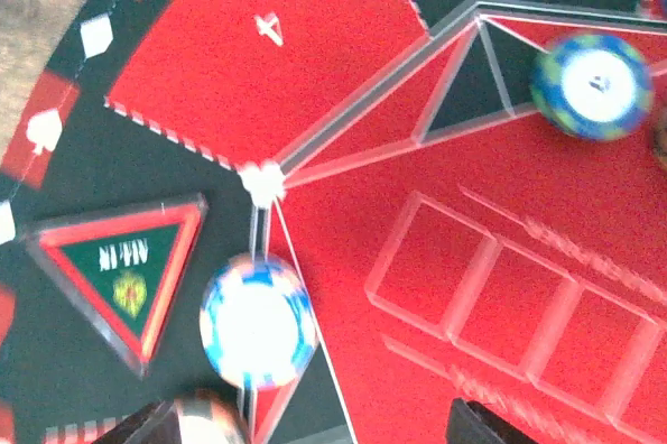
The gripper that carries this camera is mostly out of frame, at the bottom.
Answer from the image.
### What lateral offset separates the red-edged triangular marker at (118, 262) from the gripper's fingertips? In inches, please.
left by 2.9 in

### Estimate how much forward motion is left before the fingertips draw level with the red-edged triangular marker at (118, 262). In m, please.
0.080 m

